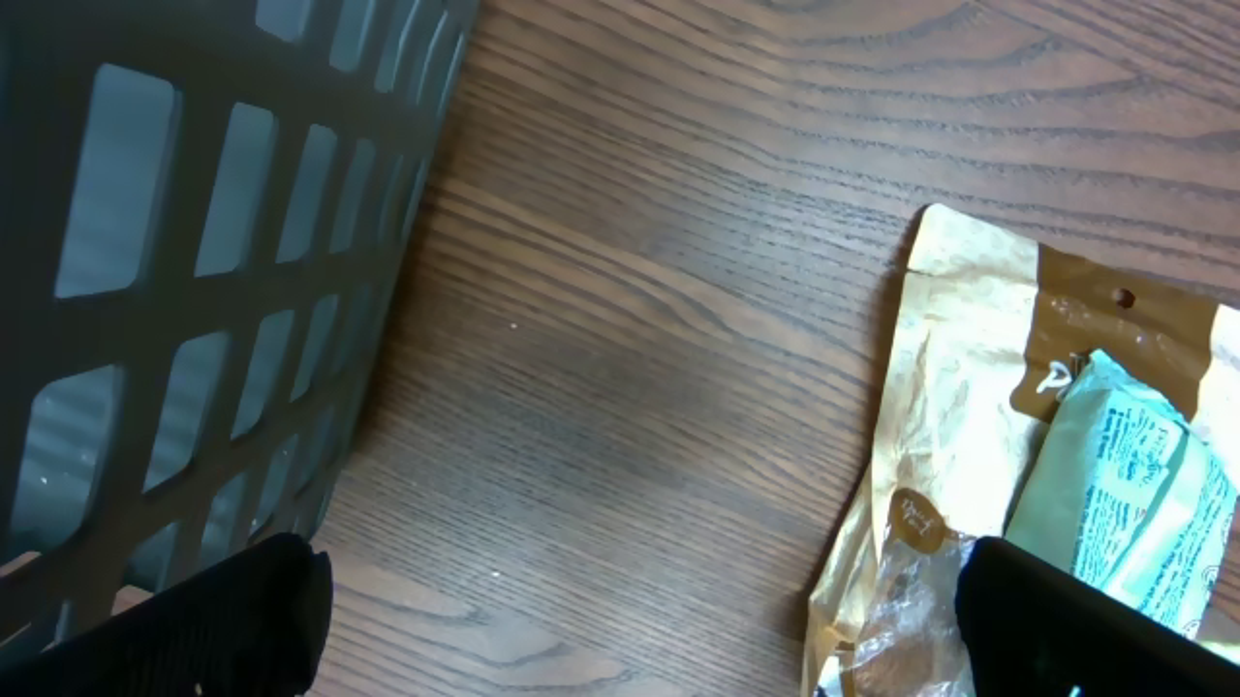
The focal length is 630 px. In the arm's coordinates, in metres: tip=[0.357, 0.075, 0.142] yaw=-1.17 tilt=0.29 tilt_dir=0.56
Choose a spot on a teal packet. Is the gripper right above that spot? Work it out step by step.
Teal packet: at (1126, 504)
Spot straight below the gripper: (637, 373)
Error right in the picture: about 0.154 m
Error up in the picture: about -0.027 m
Picture right, in the arm's axes = (cos(yaw), sin(yaw)) = (cos(-1.17), sin(-1.17)) = (0.390, -0.921)
Picture up, in the arm's axes = (-sin(yaw), cos(yaw)) = (0.921, 0.390)
Move = error right * picture right + error up * picture up = 0.154 * (0.390, -0.921) + (-0.027) * (0.921, 0.390) = (0.035, -0.152) m
Goal = tip + move = (0.357, 0.075) + (0.035, -0.152) = (0.392, -0.077) m
Length of the move = sqrt(0.035^2 + (-0.152)^2) = 0.156 m
Lined up (within 0.02 m)? 0.156 >= 0.02, so no
